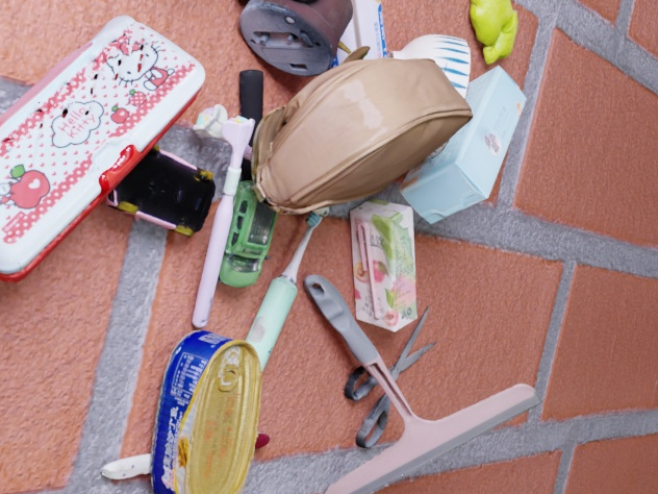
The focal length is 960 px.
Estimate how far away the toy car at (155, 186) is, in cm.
70.8
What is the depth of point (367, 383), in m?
1.031
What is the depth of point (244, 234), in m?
0.767
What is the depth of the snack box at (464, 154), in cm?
95.5
